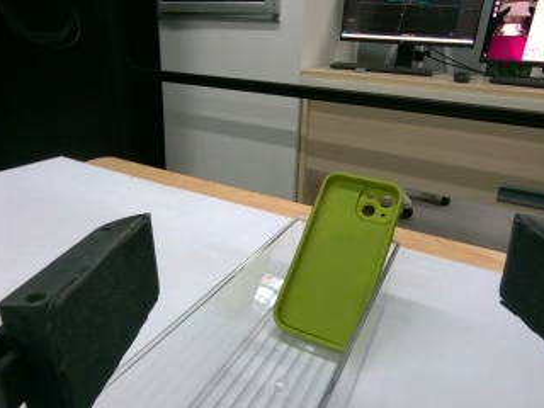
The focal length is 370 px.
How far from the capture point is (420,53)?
5.993ft

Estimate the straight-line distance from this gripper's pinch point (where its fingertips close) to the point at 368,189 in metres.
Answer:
0.243

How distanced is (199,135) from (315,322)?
5.451ft

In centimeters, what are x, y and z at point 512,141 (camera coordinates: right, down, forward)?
(83.8, -21.6, 122.6)

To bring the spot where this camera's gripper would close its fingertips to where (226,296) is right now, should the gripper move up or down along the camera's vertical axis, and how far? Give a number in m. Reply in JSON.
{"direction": "down", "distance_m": 0.057}

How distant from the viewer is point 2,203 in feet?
1.751

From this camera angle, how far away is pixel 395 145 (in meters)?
1.435

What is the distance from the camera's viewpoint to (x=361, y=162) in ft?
5.037

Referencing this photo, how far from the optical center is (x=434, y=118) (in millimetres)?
1326

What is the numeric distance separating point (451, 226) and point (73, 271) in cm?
209.1

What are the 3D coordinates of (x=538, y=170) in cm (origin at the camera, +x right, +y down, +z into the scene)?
(92.6, -11.5, 121.9)

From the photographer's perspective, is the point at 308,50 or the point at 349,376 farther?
the point at 308,50

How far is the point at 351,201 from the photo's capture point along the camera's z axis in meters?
0.341

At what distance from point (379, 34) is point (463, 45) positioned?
371 mm

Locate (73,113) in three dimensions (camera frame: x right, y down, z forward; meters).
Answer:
(-0.800, -0.369, 1.539)

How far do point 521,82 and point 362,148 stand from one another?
2.079ft

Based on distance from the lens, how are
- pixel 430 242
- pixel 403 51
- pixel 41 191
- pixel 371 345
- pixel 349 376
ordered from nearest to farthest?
pixel 349 376
pixel 371 345
pixel 430 242
pixel 41 191
pixel 403 51

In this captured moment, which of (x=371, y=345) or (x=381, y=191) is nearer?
(x=371, y=345)

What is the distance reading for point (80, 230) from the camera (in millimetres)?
466

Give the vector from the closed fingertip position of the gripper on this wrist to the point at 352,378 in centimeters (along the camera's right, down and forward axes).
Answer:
(3.9, 10.9, 13.2)

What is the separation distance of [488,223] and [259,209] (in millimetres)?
1878

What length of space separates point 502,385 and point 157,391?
0.804ft

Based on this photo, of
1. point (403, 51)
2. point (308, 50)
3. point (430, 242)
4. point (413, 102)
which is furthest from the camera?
point (403, 51)

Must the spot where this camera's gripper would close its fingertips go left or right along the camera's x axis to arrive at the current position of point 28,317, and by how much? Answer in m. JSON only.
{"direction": "left", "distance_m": 0.053}

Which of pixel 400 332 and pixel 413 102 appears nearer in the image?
pixel 400 332

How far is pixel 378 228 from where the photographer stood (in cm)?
32.2

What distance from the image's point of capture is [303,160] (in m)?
1.655
